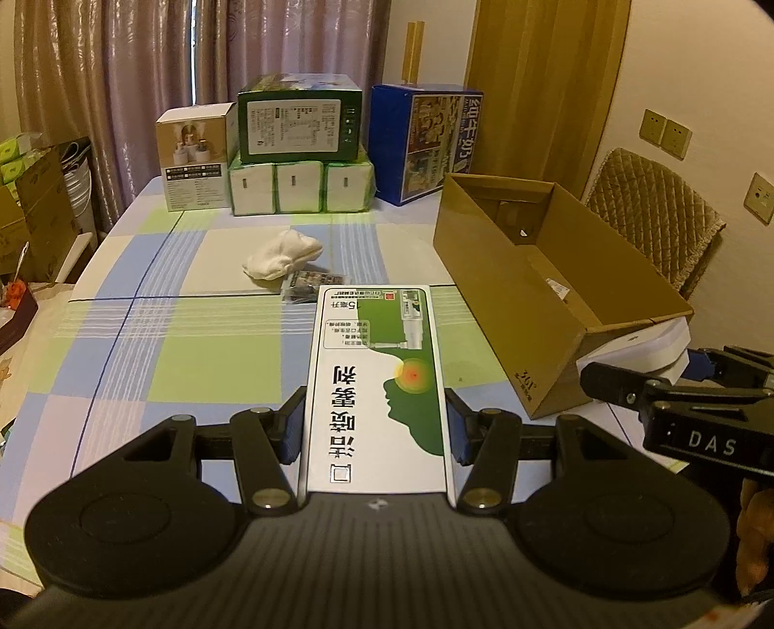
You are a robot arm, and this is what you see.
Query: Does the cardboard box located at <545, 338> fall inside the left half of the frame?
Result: no
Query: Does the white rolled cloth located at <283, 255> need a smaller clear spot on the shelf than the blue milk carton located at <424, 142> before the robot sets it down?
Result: yes
